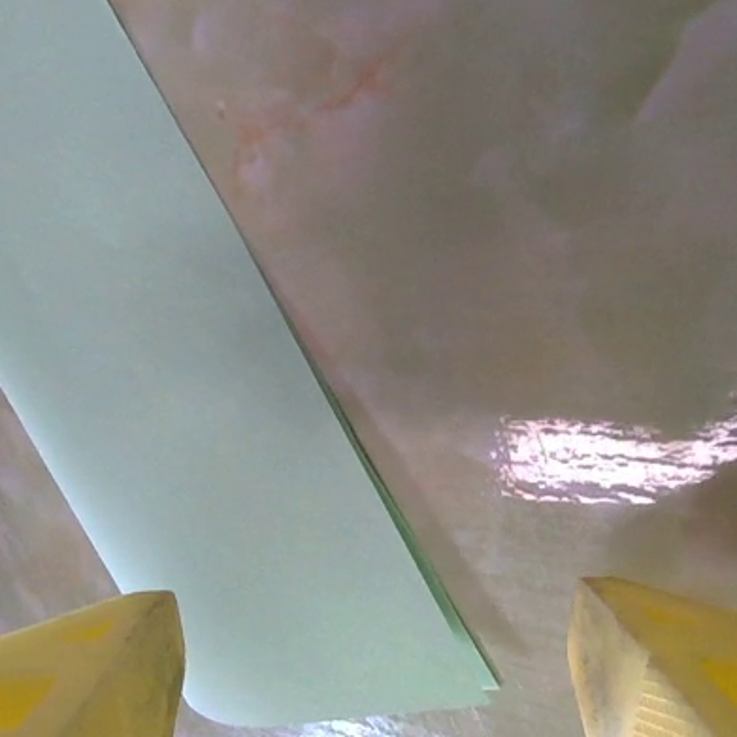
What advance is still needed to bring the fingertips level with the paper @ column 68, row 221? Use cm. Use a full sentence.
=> Ignoring sideways offset, the paper @ column 68, row 221 is ahead of the fingertips along the tool axis by 6.9 cm.
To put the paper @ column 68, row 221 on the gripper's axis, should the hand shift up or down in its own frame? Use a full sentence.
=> For pointing at the paper @ column 68, row 221, the required vertical shift in the gripper's own frame is up.
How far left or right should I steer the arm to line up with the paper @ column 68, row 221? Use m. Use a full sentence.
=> Seen from the wrist camera, the paper @ column 68, row 221 is offset from the fingertips by 0.059 m to the left.
